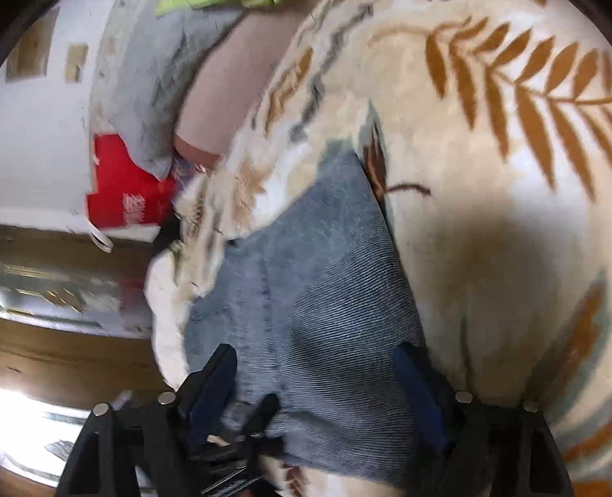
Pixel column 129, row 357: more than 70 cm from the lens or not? Yes
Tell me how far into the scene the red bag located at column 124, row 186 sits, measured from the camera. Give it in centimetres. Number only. 65.5
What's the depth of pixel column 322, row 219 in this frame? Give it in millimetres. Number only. 168
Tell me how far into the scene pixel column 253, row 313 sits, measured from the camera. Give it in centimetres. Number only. 22.2
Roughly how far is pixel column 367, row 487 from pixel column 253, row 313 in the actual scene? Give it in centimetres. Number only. 17.4
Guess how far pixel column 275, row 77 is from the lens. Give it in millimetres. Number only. 397
